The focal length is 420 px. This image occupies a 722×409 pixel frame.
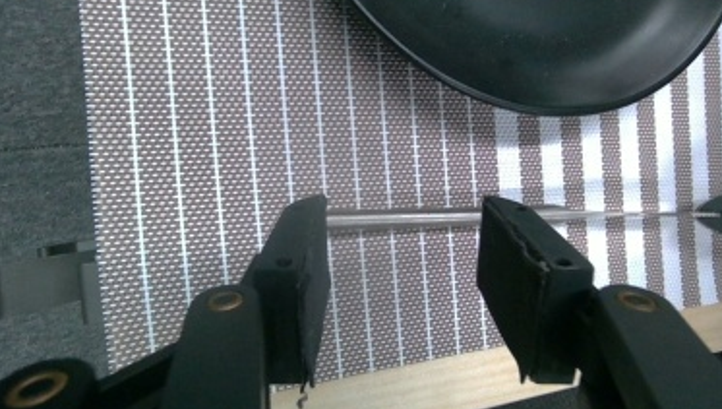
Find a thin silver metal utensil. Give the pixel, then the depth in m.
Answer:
[409, 220], 0.170 m

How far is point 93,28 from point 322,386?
14.9 centimetres

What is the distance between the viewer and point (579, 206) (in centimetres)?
19.3

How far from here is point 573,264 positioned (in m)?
0.072

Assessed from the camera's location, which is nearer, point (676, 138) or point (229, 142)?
point (229, 142)

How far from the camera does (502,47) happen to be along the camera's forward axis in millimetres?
166

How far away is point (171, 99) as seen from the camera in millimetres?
145

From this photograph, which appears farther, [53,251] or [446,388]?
[53,251]

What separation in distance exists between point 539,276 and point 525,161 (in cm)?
12.3

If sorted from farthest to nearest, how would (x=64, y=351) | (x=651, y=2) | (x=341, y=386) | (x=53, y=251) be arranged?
(x=64, y=351) > (x=53, y=251) > (x=651, y=2) > (x=341, y=386)

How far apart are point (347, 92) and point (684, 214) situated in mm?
171

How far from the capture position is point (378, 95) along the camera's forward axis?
0.165 m

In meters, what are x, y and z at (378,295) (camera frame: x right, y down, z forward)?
(0.007, 0.036, 0.167)

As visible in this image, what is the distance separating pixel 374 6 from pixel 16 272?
16.2 centimetres

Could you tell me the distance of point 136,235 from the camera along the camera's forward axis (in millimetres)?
142

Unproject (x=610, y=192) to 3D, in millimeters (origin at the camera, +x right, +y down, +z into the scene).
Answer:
(119, -6, 198)

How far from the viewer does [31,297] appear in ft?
0.521

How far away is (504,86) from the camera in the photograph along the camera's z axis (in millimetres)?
155
